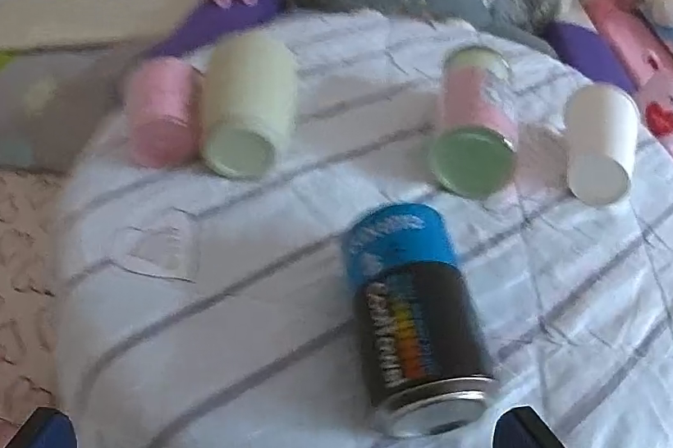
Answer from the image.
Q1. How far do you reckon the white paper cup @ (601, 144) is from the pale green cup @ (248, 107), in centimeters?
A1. Just about 26.6cm.

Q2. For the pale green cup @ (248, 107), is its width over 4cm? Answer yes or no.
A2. Yes.

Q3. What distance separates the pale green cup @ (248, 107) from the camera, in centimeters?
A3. 34.2cm or so.

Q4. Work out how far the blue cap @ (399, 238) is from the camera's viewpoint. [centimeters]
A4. Approximately 25.5cm.

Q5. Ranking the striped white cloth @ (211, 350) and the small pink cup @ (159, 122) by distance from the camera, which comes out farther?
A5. The small pink cup, by depth.

